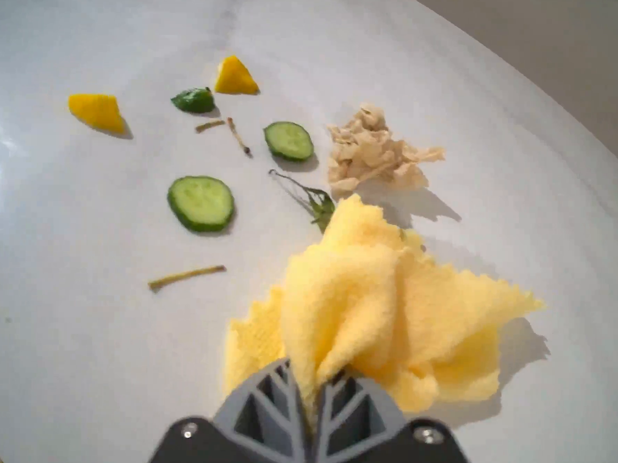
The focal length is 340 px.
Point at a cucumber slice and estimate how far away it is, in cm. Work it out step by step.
Pixel: (200, 200)
Opposite edges: (169, 203), (234, 203)
Apparent size = 234 - 169 = 65 px
Real size ≈ 2.8 cm
Depth = focal length * real size / apparent size = 340 * 2.8 / 65 = 14.6 cm
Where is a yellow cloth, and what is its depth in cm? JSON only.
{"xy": [363, 302], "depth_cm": 10.0}
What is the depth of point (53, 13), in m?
0.189
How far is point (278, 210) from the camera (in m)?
0.164
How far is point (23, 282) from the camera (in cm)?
10.2
